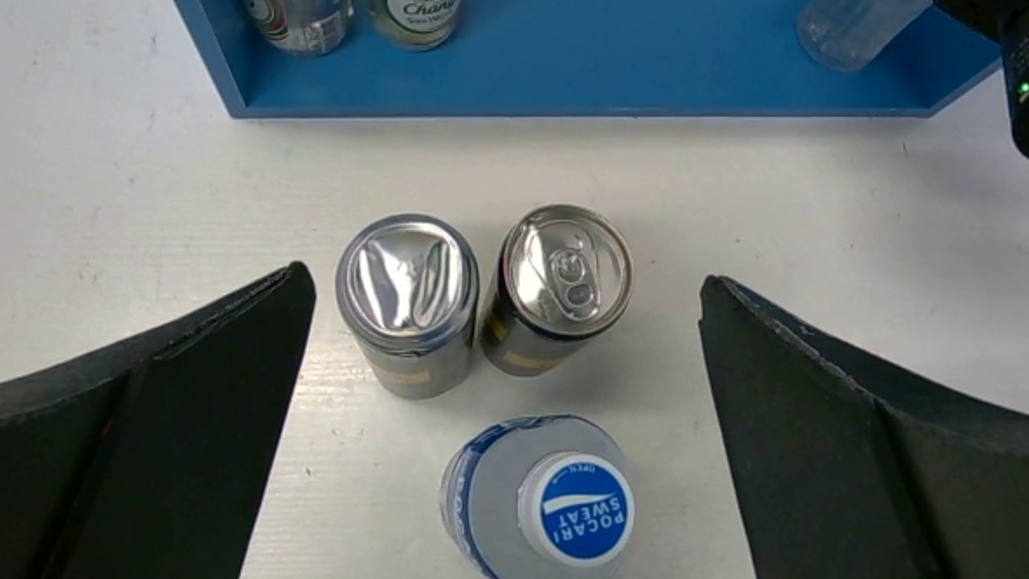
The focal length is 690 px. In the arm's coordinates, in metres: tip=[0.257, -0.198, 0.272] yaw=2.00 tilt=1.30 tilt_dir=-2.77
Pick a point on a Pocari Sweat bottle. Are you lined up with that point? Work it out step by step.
Pocari Sweat bottle: pixel (536, 490)
Spot straight below the gripper: (428, 421)
Gap right in the image ≈ 0.021 m
Gap up in the image ≈ -0.039 m
Image right, in the arm's axes = (cos(yaw), sin(yaw)) = (cos(2.00), sin(2.00)) = (-0.416, 0.909)
Image up, in the arm's axes = (-sin(yaw), cos(yaw)) = (-0.909, -0.416)
Move = gap right × image right + gap up × image up = 0.021 × (-0.416, 0.909) + (-0.039) × (-0.909, -0.416) = (0.027, 0.035) m
New position = tip + move = (0.257, -0.198) + (0.027, 0.035) = (0.284, -0.163) m
Distance to move = √(0.027² + 0.035²) = 0.044 m
Lined up (within 0.02 m)? 0.044 ≥ 0.02, so no
